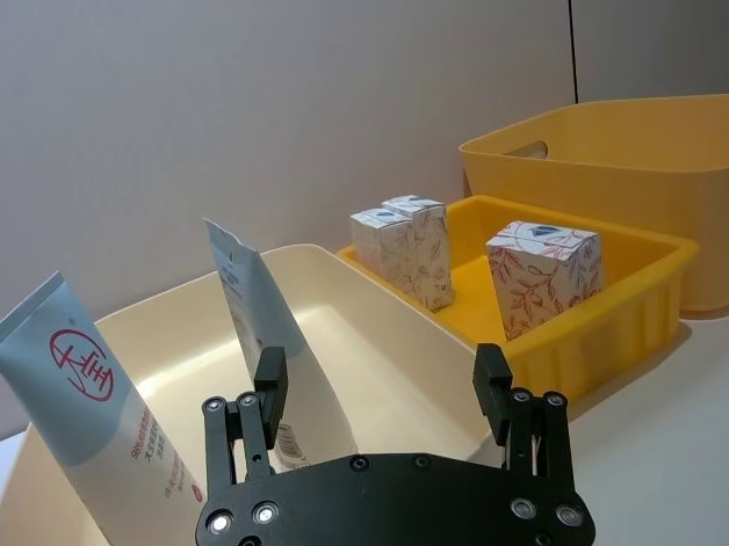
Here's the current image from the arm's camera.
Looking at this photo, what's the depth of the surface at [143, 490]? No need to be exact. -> 21cm
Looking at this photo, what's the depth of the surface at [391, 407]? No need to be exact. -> 34cm
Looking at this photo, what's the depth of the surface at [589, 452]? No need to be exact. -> 26cm
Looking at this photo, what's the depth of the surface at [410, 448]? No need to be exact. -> 30cm
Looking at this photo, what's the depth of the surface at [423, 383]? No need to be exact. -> 33cm
